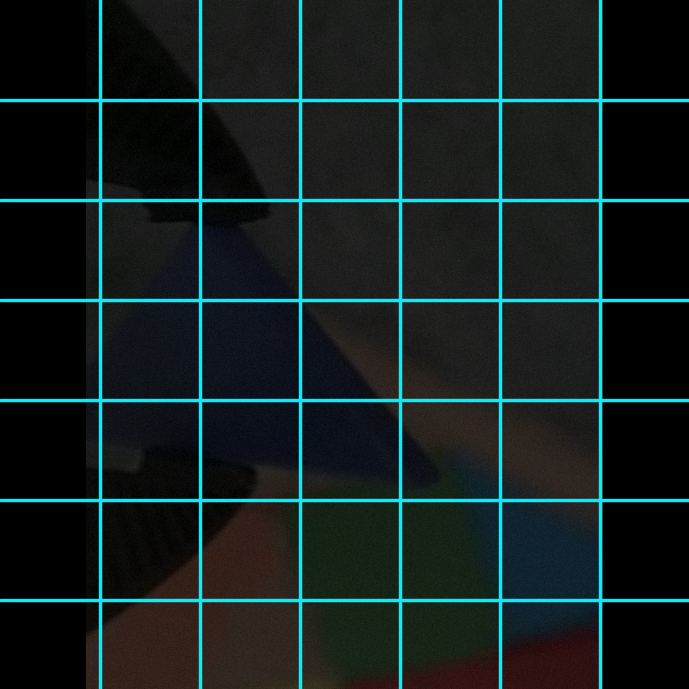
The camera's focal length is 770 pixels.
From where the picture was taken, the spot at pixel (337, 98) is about 16.8 cm away.
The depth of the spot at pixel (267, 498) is 17.5 cm.
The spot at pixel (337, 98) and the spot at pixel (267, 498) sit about 9.0 cm from each other.
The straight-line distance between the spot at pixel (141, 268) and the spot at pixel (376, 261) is 7.0 cm.
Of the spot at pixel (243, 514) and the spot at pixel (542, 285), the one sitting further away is the spot at pixel (243, 514).
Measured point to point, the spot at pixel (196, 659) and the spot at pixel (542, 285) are 11.7 cm apart.
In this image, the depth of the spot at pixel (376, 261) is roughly 16.8 cm.
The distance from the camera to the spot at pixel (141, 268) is 20.4 cm.
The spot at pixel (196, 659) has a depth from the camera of 18.9 cm.
